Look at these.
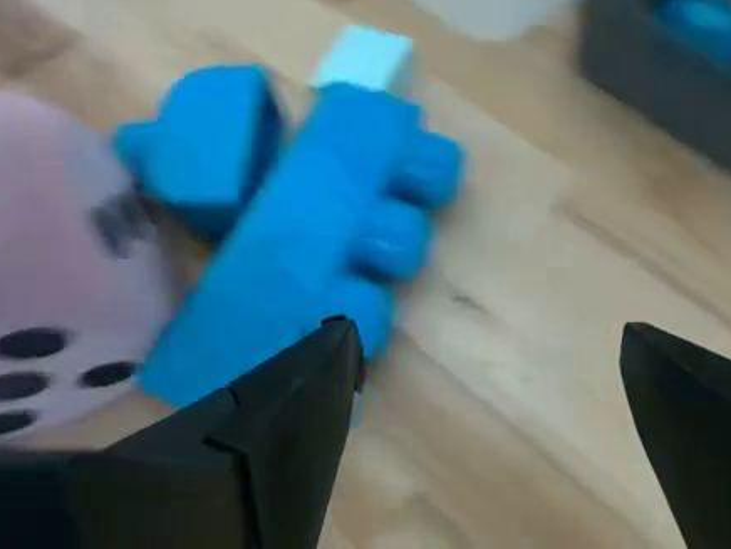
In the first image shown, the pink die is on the left.
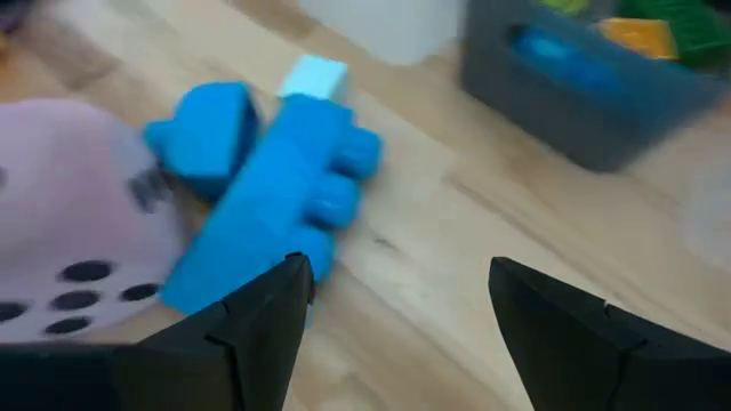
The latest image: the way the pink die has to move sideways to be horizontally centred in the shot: right.
